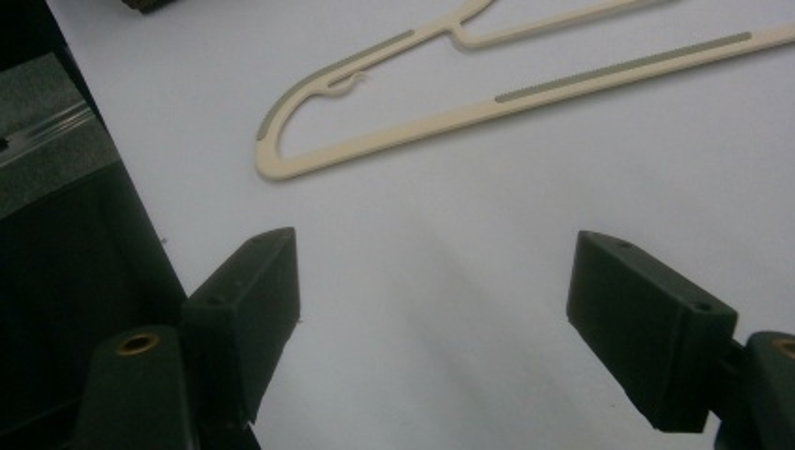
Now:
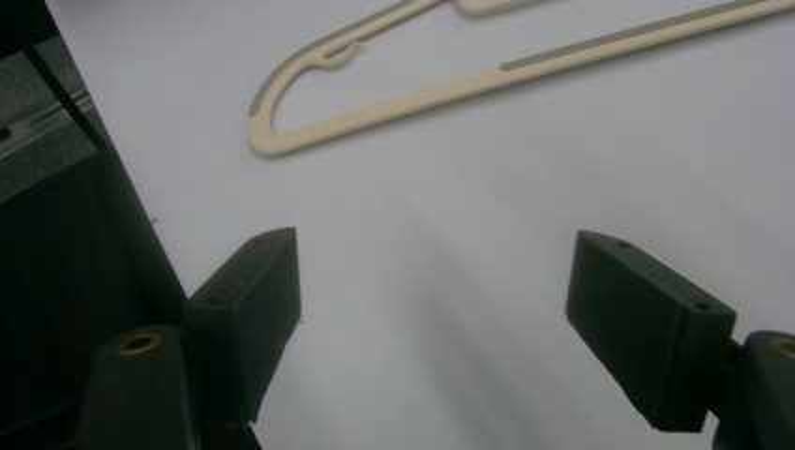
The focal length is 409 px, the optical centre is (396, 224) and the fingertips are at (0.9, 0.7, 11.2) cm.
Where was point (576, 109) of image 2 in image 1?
[567, 139]
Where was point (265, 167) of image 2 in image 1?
[271, 191]
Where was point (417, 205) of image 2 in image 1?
[418, 225]
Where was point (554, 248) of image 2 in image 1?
[554, 259]
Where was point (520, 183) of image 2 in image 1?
[516, 206]
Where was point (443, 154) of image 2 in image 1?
[441, 180]
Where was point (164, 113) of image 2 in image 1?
[173, 135]
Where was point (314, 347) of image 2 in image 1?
[313, 348]
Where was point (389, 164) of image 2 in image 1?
[390, 188]
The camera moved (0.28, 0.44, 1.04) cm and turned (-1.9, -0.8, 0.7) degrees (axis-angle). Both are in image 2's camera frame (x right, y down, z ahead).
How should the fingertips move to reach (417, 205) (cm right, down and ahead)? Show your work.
Match in image 1: (418, 225)
Lens distortion: small
Without the rotation = (418, 225) rotated by (1.9, 0.8, -0.7) degrees = (424, 211)
Shift in x = 424 - 417 = 7 px, too small to triangulate
Depth by eye ≈ 18.9 cm
Right of the camera = (x - centre x) · depth / focal length = (417 - 396) · 18.9 / 409 = 1.0 cm
Down from the camera = (y - centre y) · depth / focal length = (205 - 224) · 18.9 / 409 = -0.9 cm
From the fingertips = (right, down, depth) - fingertips = (1.0, -0.9, 18.9) - (0.9, 0.7, 11.2) = (0.1, -1.6, 7.7) cm
Between the fingers? no
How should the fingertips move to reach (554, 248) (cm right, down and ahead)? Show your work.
Match in image 1: (554, 259)
Lens distortion: small
Without the rotation = (554, 259) rotated by (1.9, 0.8, -0.7) degrees = (561, 244)
Shift in x = 561 - 554 = 7 px, too small to triangulate
Depth by eye ≈ 17.4 cm
Right of the camera = (x - centre x) · depth / focal length = (554 - 396) · 17.4 / 409 = 6.7 cm
Down from the camera = (y - centre y) · depth / focal length = (248 - 224) · 17.4 / 409 = 1.0 cm
From the fingertips = (right, down, depth) - fingertips = (6.7, 1.0, 17.4) - (0.9, 0.7, 11.2) = (5.8, 0.3, 6.2) cm
Between the fingers? no
